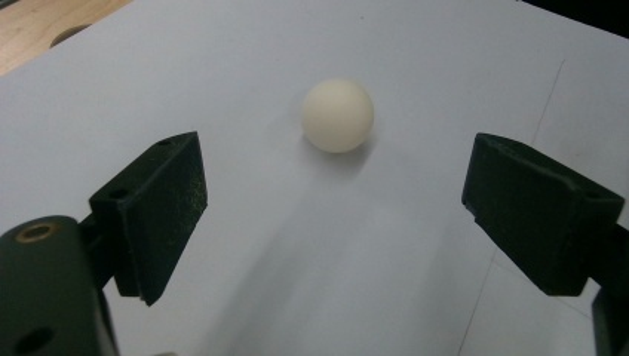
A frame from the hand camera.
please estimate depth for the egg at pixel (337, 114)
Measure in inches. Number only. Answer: 6.2
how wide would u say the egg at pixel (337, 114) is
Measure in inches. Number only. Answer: 1.5
